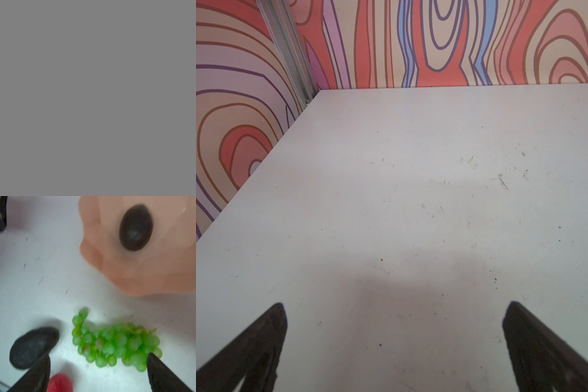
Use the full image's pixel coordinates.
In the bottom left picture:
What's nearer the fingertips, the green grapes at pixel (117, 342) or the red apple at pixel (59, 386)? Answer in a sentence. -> It's the green grapes that's closer.
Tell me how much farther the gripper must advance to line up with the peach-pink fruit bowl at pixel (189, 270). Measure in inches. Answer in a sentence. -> I'd say 5.1 inches.
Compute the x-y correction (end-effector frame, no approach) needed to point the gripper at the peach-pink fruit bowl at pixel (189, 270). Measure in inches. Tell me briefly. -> Just 6.2 inches to the right and 1.1 inches up.
